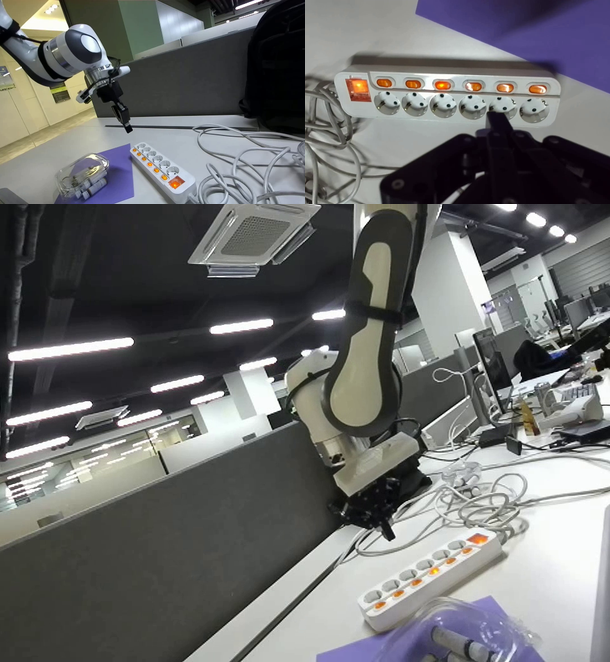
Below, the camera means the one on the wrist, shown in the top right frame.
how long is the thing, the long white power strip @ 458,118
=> 311 mm
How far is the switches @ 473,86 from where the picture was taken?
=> 283 mm
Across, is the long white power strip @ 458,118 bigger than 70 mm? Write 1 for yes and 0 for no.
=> 1
